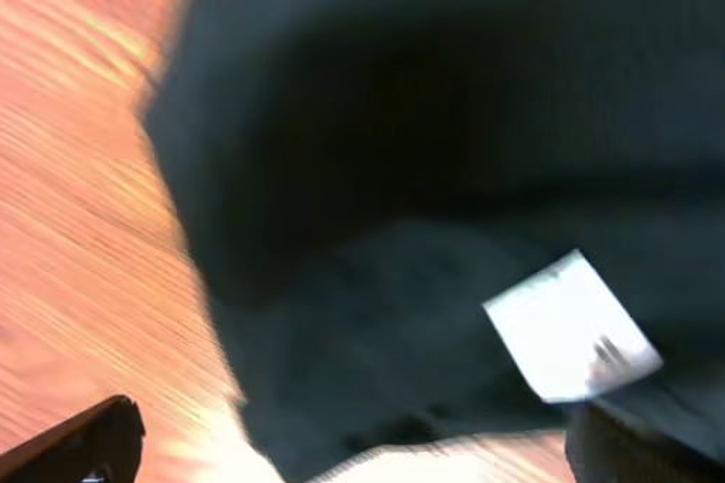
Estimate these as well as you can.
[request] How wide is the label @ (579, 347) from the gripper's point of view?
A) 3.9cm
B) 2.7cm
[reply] A
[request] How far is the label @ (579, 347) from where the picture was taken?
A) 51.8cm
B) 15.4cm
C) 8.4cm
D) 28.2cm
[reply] B
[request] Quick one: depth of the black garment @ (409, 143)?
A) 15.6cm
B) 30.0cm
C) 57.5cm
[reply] A
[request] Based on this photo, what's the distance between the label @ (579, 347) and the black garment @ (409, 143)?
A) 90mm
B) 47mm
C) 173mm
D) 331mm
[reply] A
